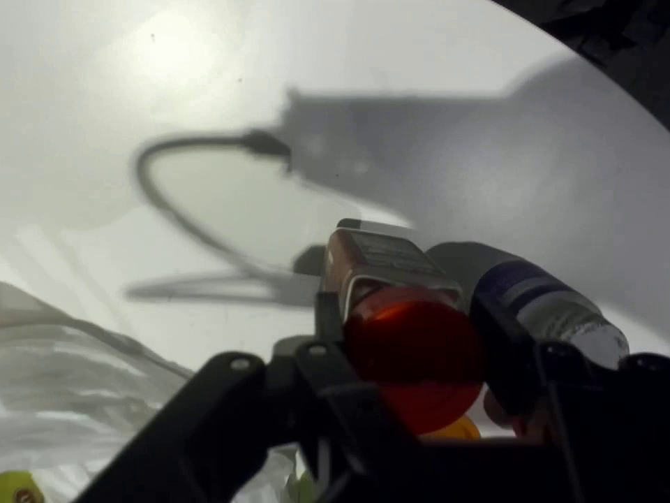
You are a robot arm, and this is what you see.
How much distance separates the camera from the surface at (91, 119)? about 0.256 m
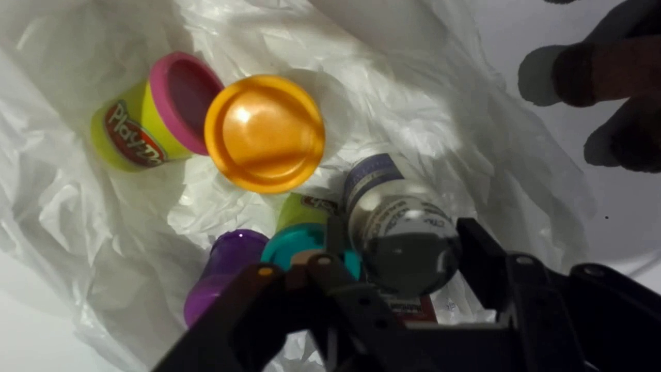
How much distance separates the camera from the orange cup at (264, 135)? about 0.160 m
